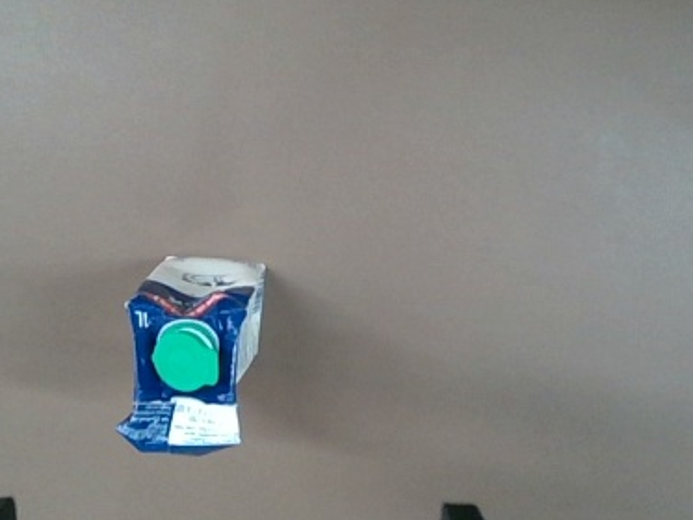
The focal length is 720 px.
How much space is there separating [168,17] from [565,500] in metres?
0.478

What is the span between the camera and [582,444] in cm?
57.5

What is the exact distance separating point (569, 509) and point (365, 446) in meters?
0.170

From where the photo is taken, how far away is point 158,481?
552mm

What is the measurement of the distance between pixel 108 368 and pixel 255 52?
0.262 m

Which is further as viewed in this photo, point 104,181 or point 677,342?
point 677,342

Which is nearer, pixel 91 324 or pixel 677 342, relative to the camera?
pixel 91 324

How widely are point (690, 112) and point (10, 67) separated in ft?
1.650

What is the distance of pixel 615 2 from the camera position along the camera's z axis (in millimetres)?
538

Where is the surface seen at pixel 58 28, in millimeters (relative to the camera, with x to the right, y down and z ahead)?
(-210, -169, 507)

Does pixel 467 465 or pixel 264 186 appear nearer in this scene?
pixel 264 186

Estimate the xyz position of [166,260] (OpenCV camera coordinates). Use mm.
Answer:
(-134, 1, 525)

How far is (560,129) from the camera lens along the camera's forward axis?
1.790 ft

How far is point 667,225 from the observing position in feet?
1.840

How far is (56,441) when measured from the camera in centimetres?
54.2

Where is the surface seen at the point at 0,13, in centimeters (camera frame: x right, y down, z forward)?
(-25.2, -18.0, 50.2)

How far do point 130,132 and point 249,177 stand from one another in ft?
0.308

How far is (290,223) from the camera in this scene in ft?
1.762

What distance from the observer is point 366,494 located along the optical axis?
0.566m

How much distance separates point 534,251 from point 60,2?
0.396 metres

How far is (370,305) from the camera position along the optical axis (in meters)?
0.549
